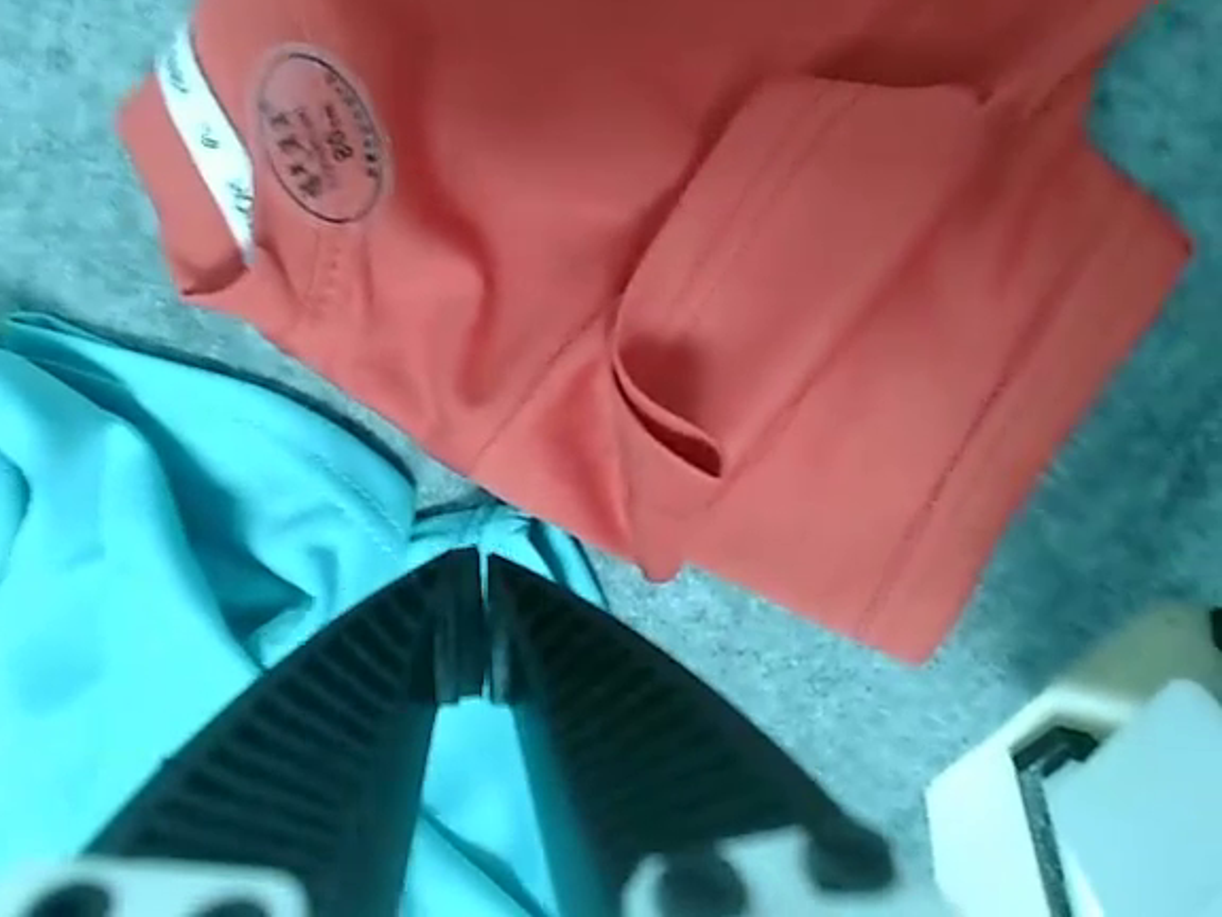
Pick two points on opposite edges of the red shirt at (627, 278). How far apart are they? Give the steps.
Real size: about 20.5 cm
Endpoints: (177, 278), (1174, 278)
Size in the image = 1174 - 177 = 997 px
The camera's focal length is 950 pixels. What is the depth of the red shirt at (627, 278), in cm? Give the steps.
Depth = focal length * real size / size in the image = 950 * 20.5 / 997 = 19.5 cm
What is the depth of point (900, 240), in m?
0.198
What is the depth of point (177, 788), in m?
0.086
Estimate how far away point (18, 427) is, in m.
0.213
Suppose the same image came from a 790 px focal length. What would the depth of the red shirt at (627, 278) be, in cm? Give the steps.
Depth = focal length * real size / size in the image = 790 * 20.5 / 997 = 16.2 cm
